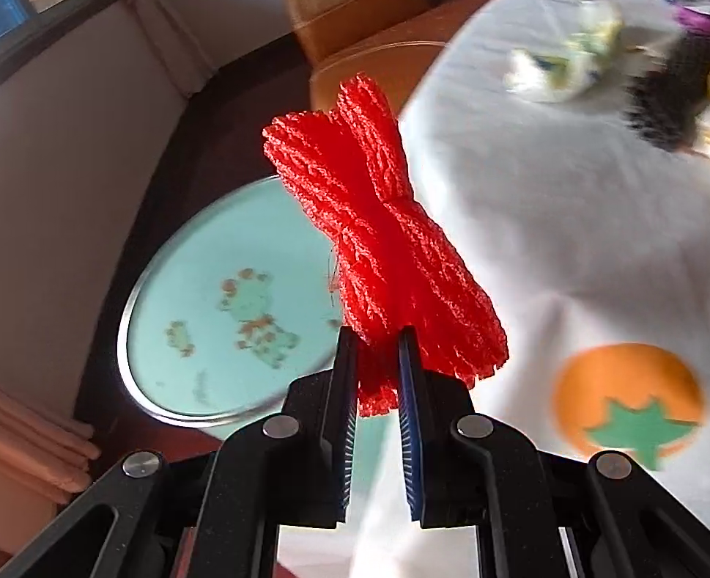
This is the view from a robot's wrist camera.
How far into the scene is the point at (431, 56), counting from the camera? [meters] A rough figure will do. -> 0.87 meters
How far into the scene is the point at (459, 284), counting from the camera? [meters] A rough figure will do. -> 0.12 meters
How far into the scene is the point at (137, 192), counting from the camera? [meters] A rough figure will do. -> 1.69 meters
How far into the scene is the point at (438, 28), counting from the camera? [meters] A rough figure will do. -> 0.95 meters
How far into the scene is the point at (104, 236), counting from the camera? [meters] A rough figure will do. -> 1.43 meters
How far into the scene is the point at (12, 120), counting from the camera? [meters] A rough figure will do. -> 1.06 meters
